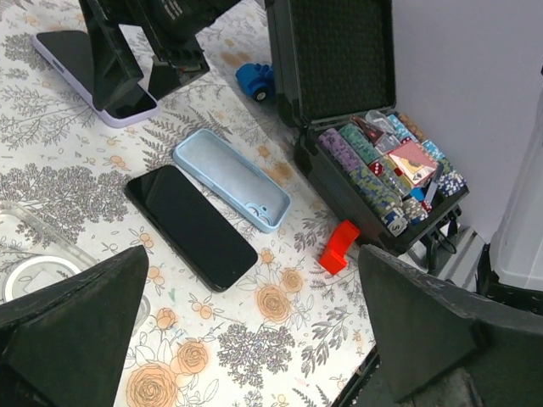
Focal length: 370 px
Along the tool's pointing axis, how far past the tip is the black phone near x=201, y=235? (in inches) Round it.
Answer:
In the pointing direction, the distance still to close between the jaws and the black phone near x=201, y=235 is 5 in.
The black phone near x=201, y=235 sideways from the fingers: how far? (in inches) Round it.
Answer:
The off-center distance of the black phone near x=201, y=235 from the gripper centerline is 2 in left.
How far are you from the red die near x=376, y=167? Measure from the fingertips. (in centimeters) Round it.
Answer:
The red die near x=376, y=167 sits 40 cm from the gripper's fingertips.
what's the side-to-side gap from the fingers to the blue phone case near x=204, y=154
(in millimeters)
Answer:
The side-to-side move that centers the gripper on the blue phone case near x=204, y=154 is 61 mm left.
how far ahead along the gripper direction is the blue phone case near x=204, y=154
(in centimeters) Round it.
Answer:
The blue phone case near x=204, y=154 lies ahead of the gripper tips, along the gripper axis, by 26 cm.
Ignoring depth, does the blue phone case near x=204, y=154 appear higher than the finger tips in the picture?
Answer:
Yes.
